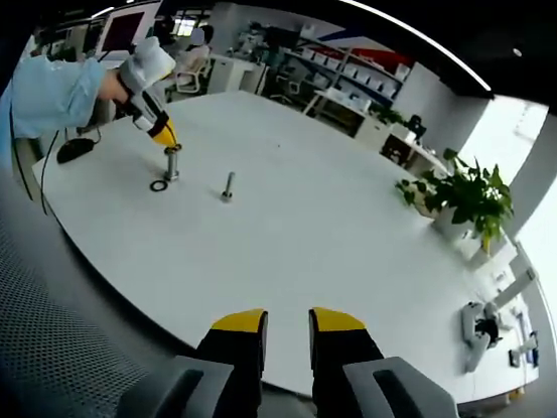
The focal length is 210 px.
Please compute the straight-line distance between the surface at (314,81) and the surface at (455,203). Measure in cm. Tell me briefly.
A string stretched from the surface at (314,81) to the surface at (455,203) would measure 526.7 cm.
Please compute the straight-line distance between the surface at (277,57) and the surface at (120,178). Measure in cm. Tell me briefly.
A string stretched from the surface at (277,57) to the surface at (120,178) would measure 426.3 cm.
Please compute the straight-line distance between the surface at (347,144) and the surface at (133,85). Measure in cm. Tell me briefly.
A string stretched from the surface at (347,144) to the surface at (133,85) would measure 95.3 cm.
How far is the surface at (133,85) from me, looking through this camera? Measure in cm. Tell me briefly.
Relative to the camera, the surface at (133,85) sits at a depth of 21.5 cm.
